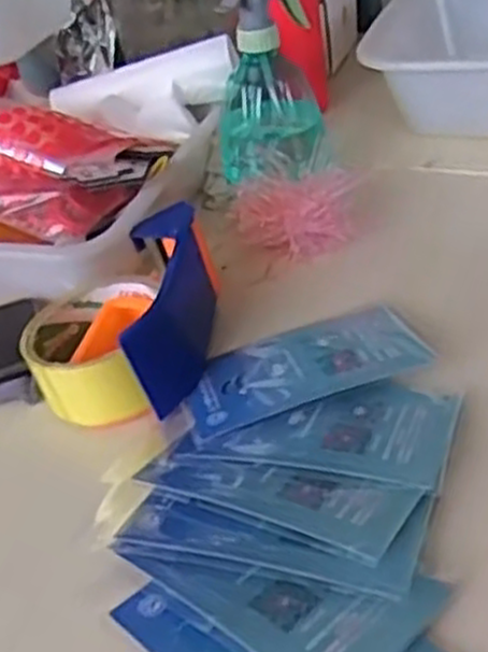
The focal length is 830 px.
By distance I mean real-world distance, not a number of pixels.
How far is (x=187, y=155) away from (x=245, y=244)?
0.386 feet

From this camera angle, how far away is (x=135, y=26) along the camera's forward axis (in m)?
0.73

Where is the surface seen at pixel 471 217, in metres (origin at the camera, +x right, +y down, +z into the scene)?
(0.169, -0.080, 0.605)

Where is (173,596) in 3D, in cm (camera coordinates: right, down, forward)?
(-2.9, 11.5, 36.7)

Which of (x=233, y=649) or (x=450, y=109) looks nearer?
(x=233, y=649)

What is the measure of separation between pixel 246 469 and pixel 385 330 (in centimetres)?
13.2

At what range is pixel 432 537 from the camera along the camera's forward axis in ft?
1.25

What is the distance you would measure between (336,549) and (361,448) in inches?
2.55

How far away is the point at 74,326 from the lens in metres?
0.53

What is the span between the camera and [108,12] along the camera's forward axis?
0.77 meters

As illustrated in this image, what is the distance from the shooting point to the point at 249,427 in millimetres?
441

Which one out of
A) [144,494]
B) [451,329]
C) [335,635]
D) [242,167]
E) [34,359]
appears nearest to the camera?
[335,635]

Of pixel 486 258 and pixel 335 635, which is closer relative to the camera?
pixel 335 635

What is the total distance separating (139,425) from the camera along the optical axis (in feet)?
1.57

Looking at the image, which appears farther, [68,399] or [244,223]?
[244,223]

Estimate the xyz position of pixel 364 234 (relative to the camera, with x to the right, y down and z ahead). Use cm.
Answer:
(8.8, -6.7, 59.6)

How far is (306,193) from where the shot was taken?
0.58 meters

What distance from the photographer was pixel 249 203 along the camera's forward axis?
606mm

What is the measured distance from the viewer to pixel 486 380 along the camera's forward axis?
47.4 centimetres

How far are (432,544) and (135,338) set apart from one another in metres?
0.19

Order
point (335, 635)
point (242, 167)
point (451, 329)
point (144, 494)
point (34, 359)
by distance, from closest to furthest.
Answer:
point (335, 635) < point (144, 494) < point (34, 359) < point (451, 329) < point (242, 167)

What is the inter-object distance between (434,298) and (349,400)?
5.81 inches

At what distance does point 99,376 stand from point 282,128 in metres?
0.30
